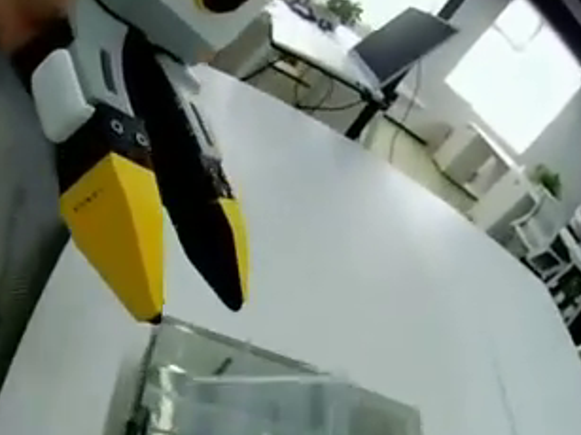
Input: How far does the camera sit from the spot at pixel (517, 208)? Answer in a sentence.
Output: It's about 3.36 metres away.
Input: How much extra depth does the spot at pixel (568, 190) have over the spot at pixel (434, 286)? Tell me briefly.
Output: Close to 4.36 metres.
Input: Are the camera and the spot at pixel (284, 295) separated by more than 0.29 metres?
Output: yes
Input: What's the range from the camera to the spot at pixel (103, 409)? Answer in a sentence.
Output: I'd say 0.20 metres.
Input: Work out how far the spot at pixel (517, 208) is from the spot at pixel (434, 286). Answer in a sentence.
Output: That's roughly 3.40 metres.
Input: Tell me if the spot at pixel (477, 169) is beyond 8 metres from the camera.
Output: no
